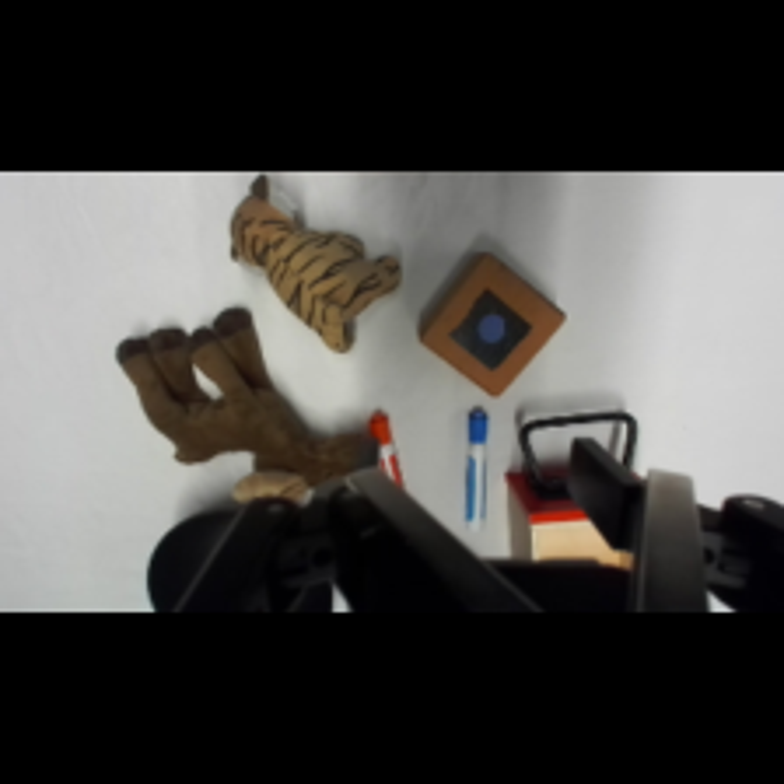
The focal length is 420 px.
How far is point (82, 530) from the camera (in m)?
0.460
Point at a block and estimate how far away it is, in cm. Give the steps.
Pixel: (491, 323)
Opposite edges: (455, 369), (523, 284)
Size in the image = √((523 − 455)² + (369 − 284)²) = 109 px
Actual size ≈ 8.7 cm
Depth = focal length × actual size ÷ size in the image = 420 × 8.7 ÷ 109 = 33.5 cm
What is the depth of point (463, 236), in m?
0.366
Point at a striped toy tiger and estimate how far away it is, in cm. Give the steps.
Pixel: (323, 281)
Opposite edges: (239, 211), (365, 306)
Size in the image = √((365 − 239)² + (306 − 211)²) = 158 px
Actual size ≈ 12.0 cm
Depth = focal length × actual size ÷ size in the image = 420 × 12.0 ÷ 158 = 31.9 cm
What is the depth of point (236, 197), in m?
0.362
